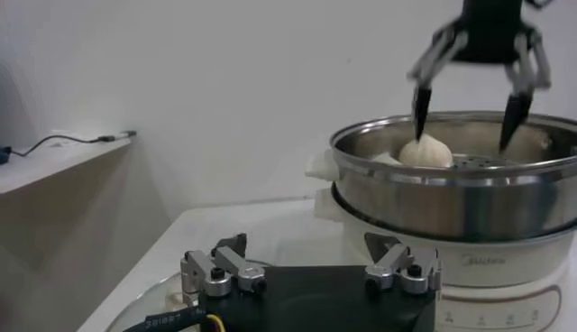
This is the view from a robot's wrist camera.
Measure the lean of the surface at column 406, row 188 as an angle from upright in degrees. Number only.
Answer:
4
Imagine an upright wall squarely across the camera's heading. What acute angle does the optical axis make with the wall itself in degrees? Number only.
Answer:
72
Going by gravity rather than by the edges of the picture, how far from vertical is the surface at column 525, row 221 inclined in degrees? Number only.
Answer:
1
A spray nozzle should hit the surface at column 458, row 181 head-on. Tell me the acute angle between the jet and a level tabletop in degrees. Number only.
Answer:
5
